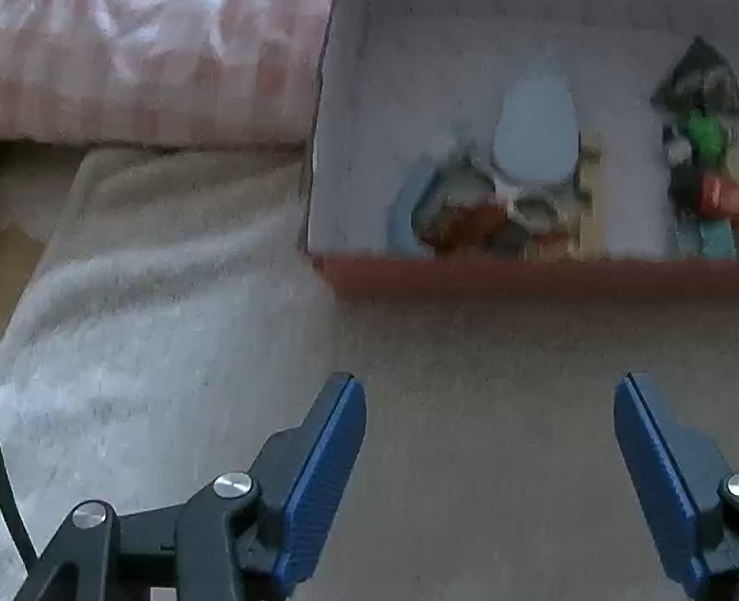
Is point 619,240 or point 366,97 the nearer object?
point 619,240

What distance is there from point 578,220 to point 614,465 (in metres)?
0.106

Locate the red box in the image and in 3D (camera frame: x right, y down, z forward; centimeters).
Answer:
(588, 274), at (8.0, -0.9, 18.0)

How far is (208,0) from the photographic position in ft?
0.867

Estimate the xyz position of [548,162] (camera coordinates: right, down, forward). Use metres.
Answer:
(0.079, -0.062, 0.218)

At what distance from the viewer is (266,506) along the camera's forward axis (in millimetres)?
80

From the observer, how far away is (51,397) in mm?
209

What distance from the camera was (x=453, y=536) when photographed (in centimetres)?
16.4

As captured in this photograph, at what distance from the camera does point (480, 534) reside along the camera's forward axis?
0.163 m

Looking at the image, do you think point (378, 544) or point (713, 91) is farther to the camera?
point (713, 91)

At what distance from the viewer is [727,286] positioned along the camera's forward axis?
0.188 m

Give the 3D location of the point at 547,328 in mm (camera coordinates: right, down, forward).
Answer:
(72, 12, 205)

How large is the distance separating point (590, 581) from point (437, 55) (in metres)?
0.252

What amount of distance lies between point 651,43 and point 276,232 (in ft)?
0.767

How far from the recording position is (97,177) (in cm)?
27.6

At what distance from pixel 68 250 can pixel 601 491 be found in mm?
282

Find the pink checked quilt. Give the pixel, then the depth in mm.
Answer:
(92, 15), 259 mm

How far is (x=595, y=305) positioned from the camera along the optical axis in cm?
20.7

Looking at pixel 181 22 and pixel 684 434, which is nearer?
pixel 684 434
